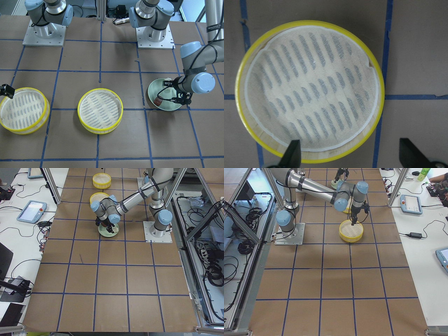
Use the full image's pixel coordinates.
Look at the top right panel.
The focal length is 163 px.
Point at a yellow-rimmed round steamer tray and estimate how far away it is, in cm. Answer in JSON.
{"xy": [309, 94], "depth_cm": 28.2}
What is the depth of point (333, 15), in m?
0.270
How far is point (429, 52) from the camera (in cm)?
28.8
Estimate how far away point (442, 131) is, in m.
0.331
